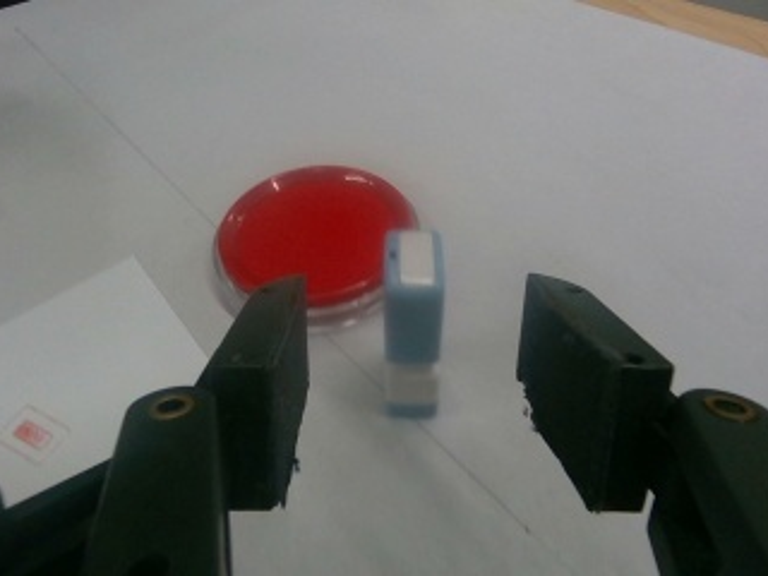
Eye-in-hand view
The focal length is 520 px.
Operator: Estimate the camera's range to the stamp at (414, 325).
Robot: Close to 134 mm.
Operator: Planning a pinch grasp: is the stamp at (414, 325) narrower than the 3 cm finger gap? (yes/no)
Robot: yes
